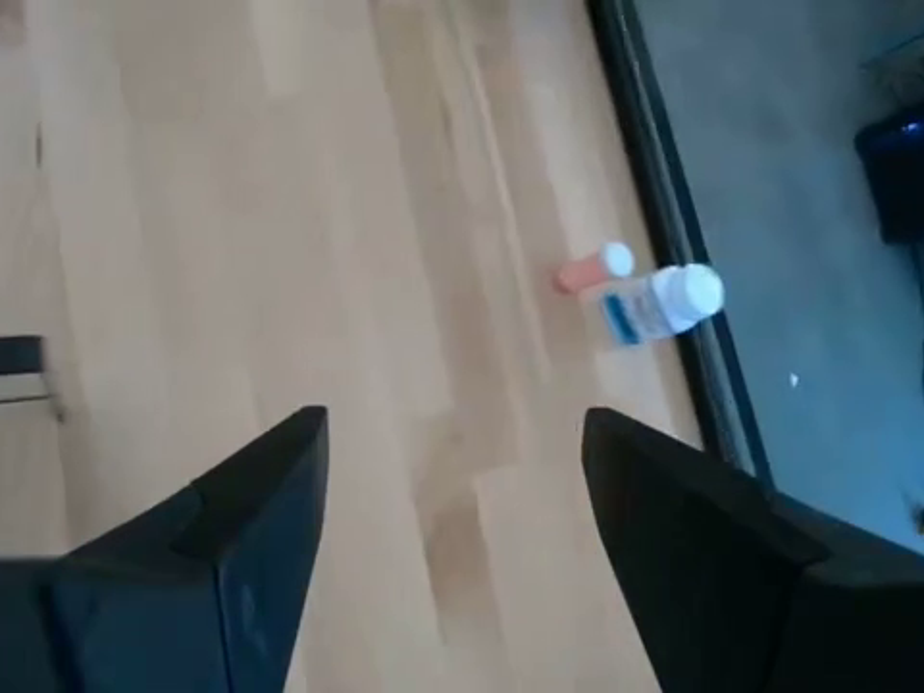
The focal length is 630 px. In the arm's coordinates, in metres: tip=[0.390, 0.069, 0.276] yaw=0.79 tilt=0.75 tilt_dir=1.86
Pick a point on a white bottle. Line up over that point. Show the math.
White bottle: pixel (655, 305)
Going straight down, the gripper lands at: (212, 501)
Error right in the picture: about 0.313 m
Error up in the picture: about 0.151 m
Picture right, in the arm's axes = (cos(yaw), sin(yaw)) = (cos(0.79), sin(0.79)) = (0.704, 0.710)
Picture up, in the arm's axes = (-sin(yaw), cos(yaw)) = (-0.710, 0.704)
Move = error right * picture right + error up * picture up = 0.313 * (0.704, 0.710) + 0.151 * (-0.710, 0.704) = (0.113, 0.329) m
Target = tip + move = (0.390, 0.069) + (0.113, 0.329) = (0.503, 0.398) m
Distance to move = sqrt(0.113^2 + 0.329^2) = 0.348 m
Lined up before moving (within 0.02 m)? 0.348 >= 0.02, so no
